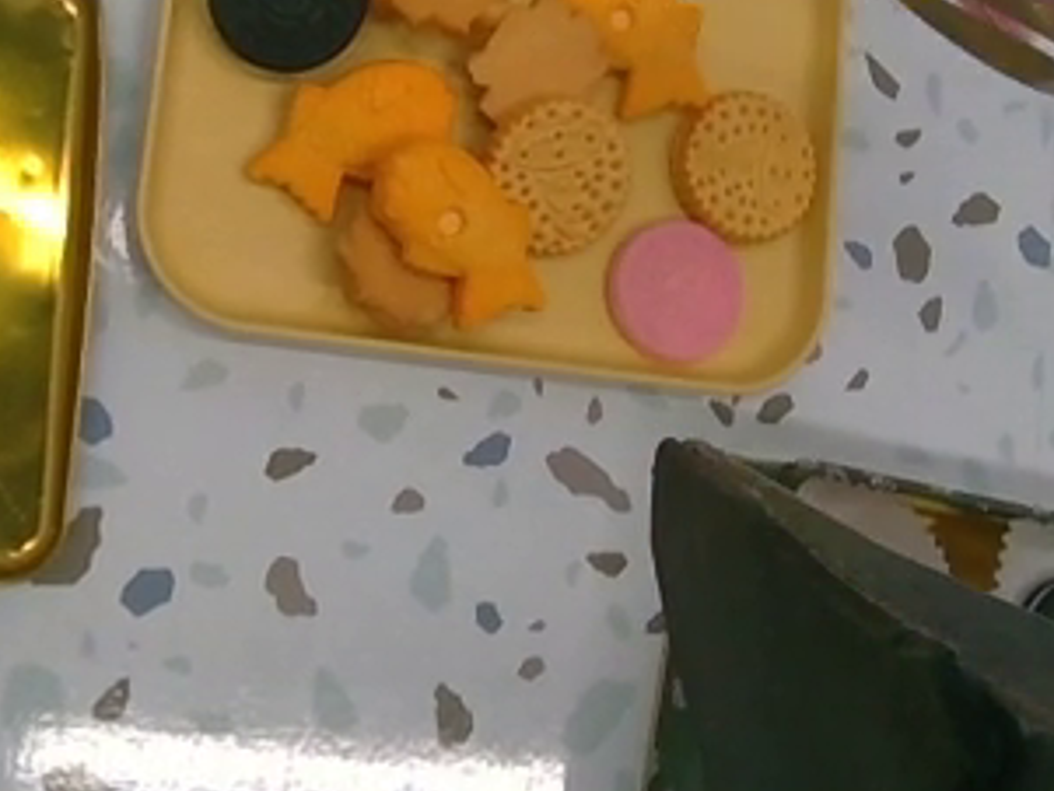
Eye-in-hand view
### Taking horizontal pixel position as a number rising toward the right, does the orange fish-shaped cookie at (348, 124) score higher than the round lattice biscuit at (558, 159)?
no

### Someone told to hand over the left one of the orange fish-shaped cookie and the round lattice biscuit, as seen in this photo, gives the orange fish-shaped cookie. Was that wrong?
no

